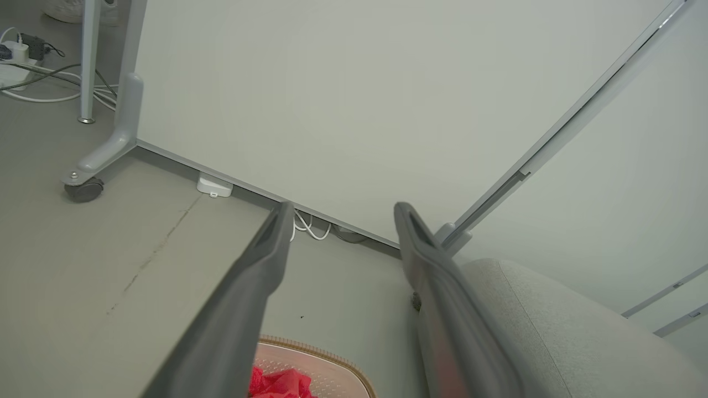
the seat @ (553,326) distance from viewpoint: 47.8 centimetres
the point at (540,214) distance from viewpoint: 86.0 centimetres
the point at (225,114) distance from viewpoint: 64.7 centimetres
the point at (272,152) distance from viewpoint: 71.0 centimetres
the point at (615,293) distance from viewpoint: 110.6 centimetres
